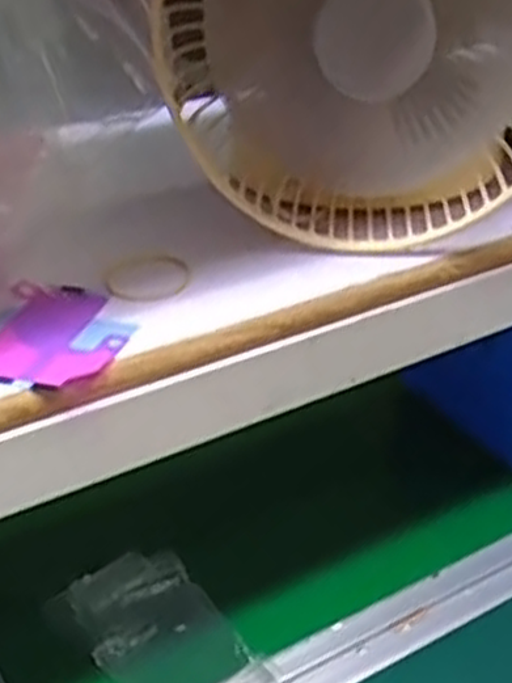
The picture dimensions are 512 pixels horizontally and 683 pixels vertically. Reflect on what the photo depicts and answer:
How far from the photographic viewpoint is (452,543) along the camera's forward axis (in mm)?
722

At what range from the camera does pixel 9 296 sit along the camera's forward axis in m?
0.44

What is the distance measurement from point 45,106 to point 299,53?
128 millimetres

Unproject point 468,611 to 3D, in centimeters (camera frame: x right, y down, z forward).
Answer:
(13.3, 16.9, 57.0)

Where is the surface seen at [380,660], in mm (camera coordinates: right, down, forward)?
(73, 188, 536)

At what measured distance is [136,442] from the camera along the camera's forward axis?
74.9 cm

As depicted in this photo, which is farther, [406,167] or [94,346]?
[406,167]

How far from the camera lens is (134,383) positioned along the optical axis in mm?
402

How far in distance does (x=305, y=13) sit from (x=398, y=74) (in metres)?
0.06

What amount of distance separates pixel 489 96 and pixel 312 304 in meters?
0.14

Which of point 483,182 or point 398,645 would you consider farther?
point 398,645

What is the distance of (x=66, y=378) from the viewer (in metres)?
0.38

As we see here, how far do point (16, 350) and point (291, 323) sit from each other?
125 millimetres

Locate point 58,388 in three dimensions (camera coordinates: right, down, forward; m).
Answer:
(-0.080, 0.019, 0.376)

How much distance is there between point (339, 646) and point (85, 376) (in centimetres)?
26.3

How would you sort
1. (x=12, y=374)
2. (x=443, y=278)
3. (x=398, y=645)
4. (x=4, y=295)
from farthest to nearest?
(x=398, y=645), (x=443, y=278), (x=4, y=295), (x=12, y=374)

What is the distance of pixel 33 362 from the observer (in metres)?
0.39

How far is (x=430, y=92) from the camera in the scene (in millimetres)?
492

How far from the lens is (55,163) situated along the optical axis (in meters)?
0.47

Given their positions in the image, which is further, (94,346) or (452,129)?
(452,129)

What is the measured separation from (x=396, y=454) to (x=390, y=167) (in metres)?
0.35

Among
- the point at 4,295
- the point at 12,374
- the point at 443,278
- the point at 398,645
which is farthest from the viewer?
the point at 398,645

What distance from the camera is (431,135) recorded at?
49.8cm
